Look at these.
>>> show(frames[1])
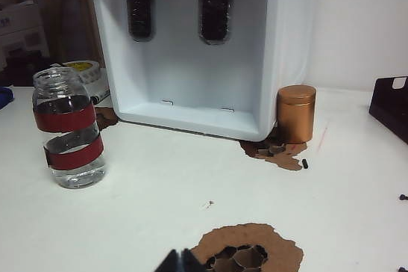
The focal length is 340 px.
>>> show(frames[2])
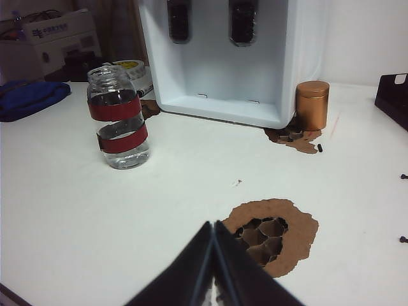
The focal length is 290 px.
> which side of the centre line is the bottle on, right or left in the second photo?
Left
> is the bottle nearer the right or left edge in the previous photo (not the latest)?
Left
